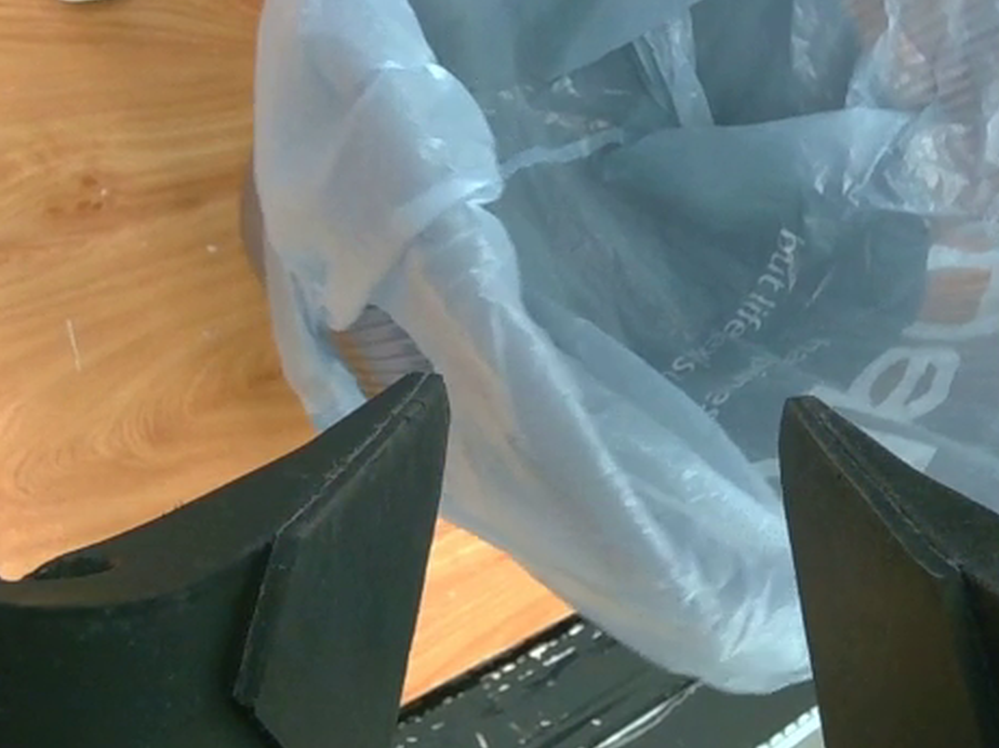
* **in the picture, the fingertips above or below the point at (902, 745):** above
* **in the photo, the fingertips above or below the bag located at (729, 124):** below
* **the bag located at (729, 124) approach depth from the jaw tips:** 23.6 centimeters
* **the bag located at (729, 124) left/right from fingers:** right by 4.6 centimeters
